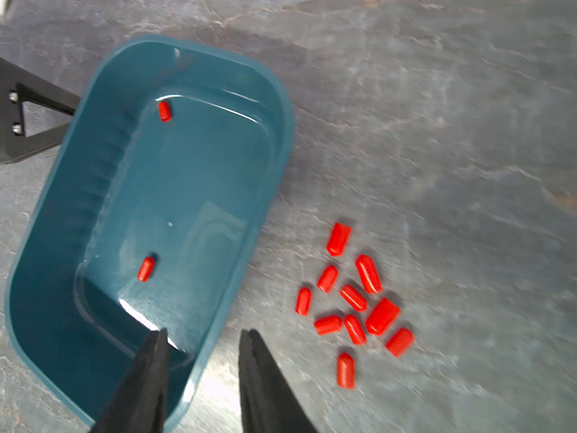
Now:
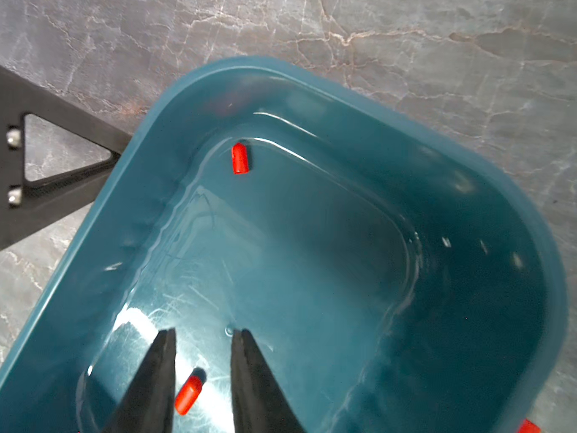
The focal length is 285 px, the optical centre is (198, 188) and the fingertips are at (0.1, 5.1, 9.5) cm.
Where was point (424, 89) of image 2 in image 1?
[271, 43]
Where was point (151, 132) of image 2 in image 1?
[94, 90]
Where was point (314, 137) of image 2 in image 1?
[207, 86]
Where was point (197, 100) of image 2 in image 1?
[120, 70]
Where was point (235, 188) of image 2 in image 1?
[163, 129]
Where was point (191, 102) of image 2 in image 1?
[117, 71]
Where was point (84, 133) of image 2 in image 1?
[54, 97]
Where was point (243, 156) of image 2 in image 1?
[166, 108]
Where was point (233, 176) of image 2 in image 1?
[161, 122]
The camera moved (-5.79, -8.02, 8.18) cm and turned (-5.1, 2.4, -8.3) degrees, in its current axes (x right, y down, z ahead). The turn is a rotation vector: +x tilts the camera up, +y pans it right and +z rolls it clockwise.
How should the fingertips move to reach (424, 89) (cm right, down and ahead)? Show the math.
Same point in image 1: (271, 43)
Lens distortion: small
Without the rotation = (271, 43) rotated by (5.1, -2.4, 8.3) degrees = (284, 23)
Shift in x = 284 - 424 = -140 px
Pixels from centre = 284 - 198 = 86 px
Depth = (focal length × move right - pixels from centre × move ahead) / shift = (285 × (-5.79) - 86 × 8.18) / (-140) = (-1650.15 - 703.48) / (-140) = -2353.63 / (-140) = 16.8 cm
Right of the camera ≈ 13.3 cm
Down from the camera ≈ -5.4 cm
Offset = (right, down, depth) - fingertips = (13.3, -5.4, 16.8) - (0.1, 5.1, 9.5) = (13.2, -10.5, 7.3) cm
Between the fingers? no
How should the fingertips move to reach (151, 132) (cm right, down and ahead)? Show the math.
Same point in image 1: (94, 90)
Lens distortion: small, but non-square pixels can throw off triangulation
Estimated depth ≈ 13.3 cm
Right of the camera ≈ -2.2 cm
Down from the camera ≈ -2.4 cm
Offset = (right, down, depth) - fingertips = (-2.2, -2.4, 13.3) - (0.1, 5.1, 9.5) = (-2.3, -7.5, 3.8) cm
Between the fingers? no
